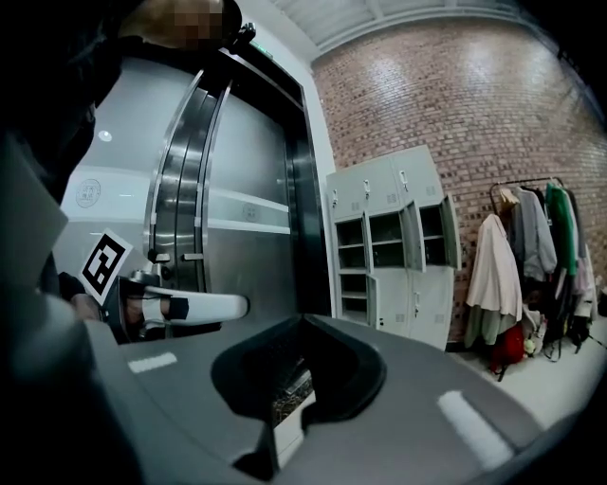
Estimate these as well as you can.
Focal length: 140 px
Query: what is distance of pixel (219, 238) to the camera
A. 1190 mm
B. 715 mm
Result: B. 715 mm
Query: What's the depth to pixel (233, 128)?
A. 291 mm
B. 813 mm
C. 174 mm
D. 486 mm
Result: B. 813 mm
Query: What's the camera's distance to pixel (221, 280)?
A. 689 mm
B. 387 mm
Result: A. 689 mm
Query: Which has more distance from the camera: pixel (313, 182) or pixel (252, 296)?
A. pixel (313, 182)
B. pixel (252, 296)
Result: A. pixel (313, 182)
